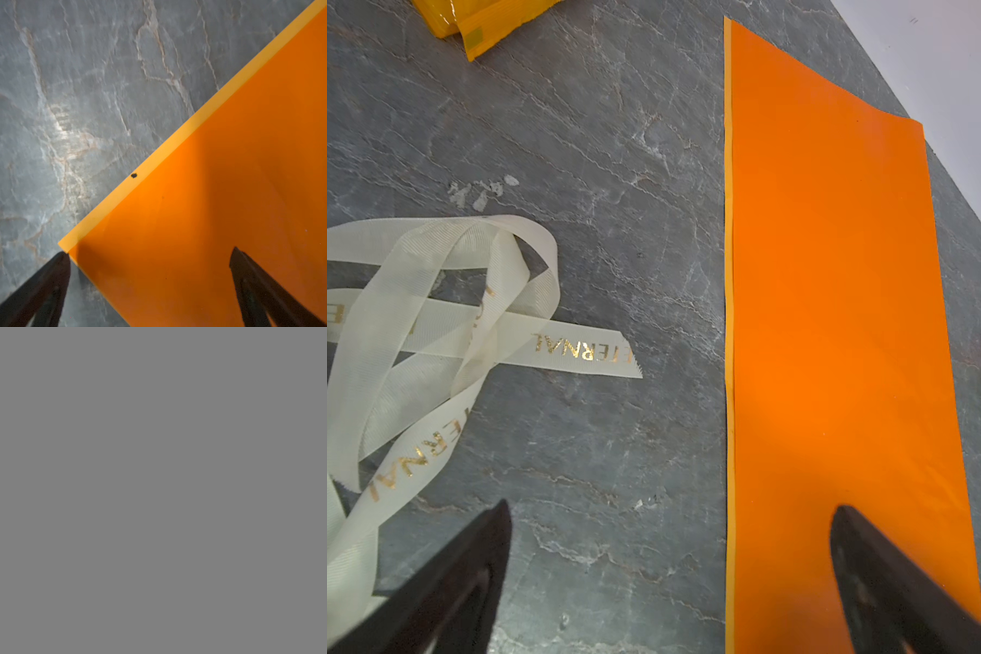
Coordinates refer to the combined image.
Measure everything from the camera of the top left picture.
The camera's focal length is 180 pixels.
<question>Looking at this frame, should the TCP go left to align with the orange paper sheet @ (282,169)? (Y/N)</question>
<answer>N</answer>
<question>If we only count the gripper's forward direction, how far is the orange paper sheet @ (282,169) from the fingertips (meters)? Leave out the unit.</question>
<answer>0.033</answer>
